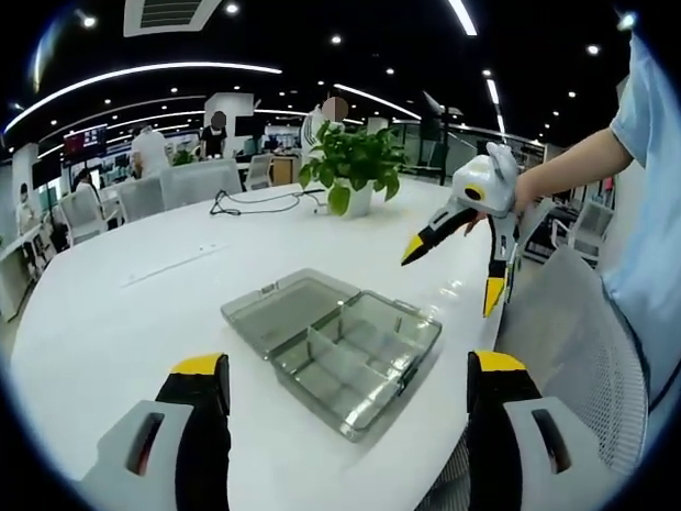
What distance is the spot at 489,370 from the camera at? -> 7.5 cm.
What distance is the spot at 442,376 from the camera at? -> 22.6 cm.
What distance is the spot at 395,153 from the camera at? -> 66.3 cm.
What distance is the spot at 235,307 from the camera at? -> 28.4 cm.
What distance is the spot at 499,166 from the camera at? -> 20.0 cm.
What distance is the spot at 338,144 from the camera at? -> 67.5 cm.
